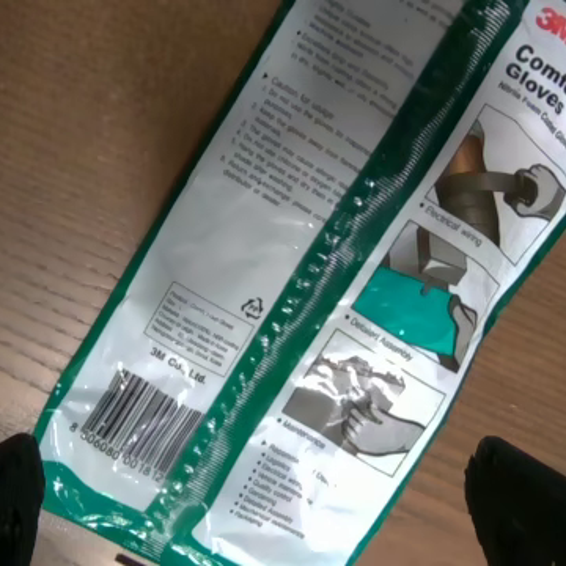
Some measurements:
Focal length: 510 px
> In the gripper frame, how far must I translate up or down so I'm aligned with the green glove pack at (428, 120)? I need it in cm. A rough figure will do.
Up: 5 cm
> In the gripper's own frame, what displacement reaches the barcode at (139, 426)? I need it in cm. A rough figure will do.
Left: 4 cm, down: 6 cm, forward: 8 cm
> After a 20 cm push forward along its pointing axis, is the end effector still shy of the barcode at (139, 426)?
No
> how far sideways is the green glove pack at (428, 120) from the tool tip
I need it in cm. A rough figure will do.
Right: 6 cm
